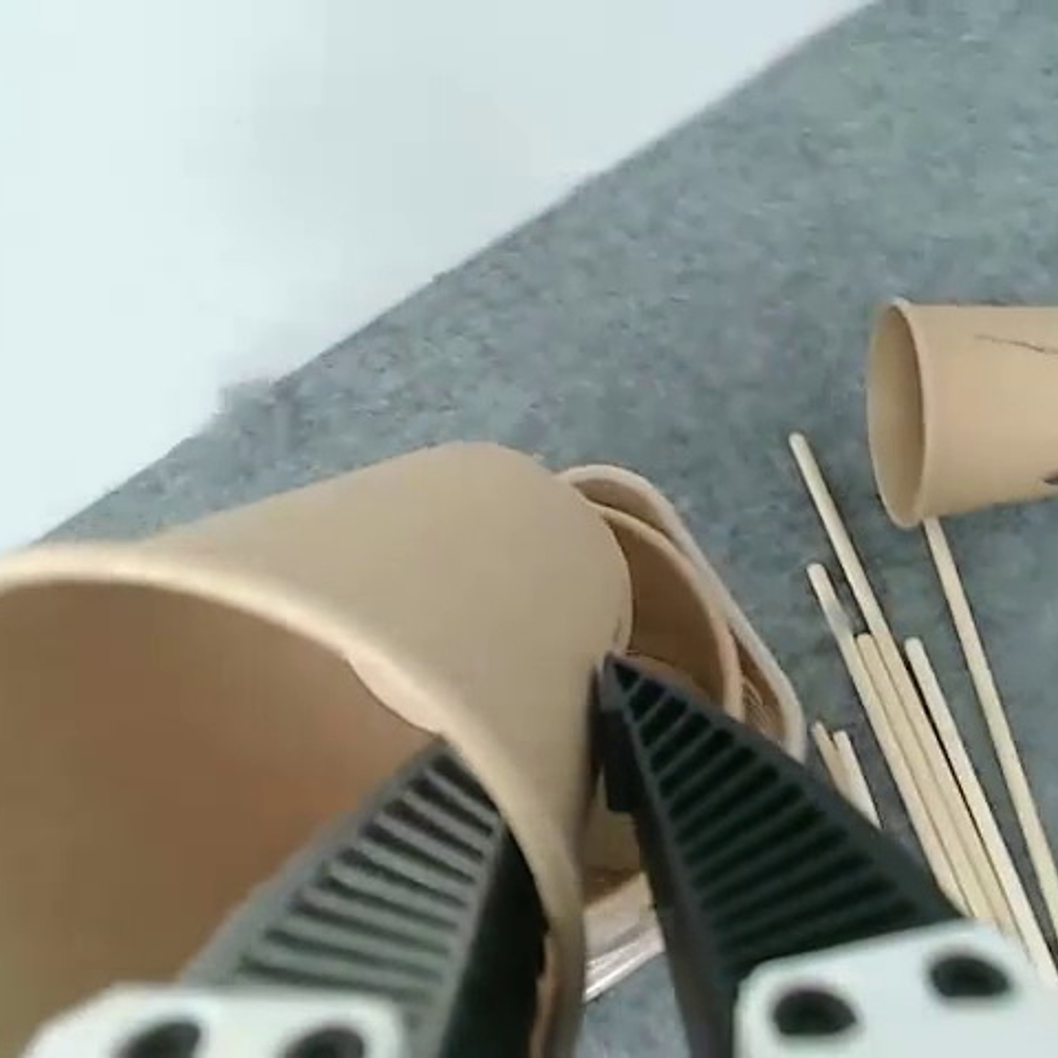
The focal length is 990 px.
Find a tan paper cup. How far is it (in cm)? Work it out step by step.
Location: (995, 406)
Edges: (1037, 307), (1037, 497)
Apparent size = 497 - 307 = 190 px
Real size ≈ 5.8 cm
Distance = focal length · real size / apparent size = 990 · 5.8 / 190 = 30.2 cm
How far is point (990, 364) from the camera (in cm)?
29.0
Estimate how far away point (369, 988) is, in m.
0.077
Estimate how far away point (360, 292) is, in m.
0.405
